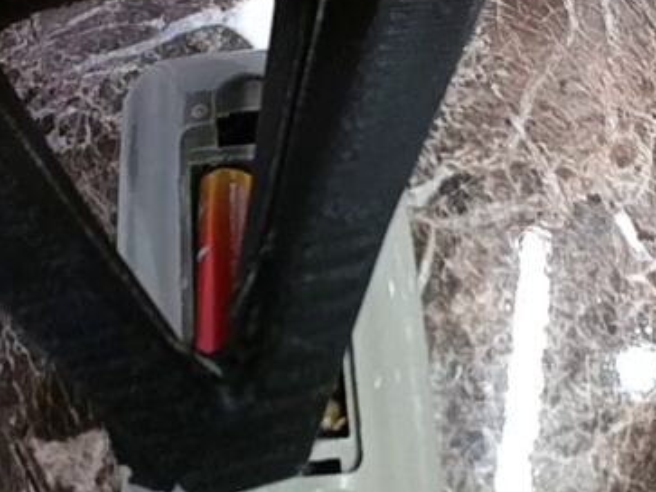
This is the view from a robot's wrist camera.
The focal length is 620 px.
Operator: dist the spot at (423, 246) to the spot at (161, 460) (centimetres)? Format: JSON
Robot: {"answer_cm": 6.8}
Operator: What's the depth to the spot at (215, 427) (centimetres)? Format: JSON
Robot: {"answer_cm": 6.4}
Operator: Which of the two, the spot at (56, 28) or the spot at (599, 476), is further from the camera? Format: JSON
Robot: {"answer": "spot at (56, 28)"}
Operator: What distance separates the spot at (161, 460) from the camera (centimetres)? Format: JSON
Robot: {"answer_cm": 6.4}
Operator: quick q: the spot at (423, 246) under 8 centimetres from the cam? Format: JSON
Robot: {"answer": false}
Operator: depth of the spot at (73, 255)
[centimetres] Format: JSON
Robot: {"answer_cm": 4.9}
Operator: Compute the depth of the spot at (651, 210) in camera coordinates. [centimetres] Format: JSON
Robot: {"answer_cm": 12.1}
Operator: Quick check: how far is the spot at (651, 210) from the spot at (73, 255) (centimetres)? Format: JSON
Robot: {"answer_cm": 11.6}
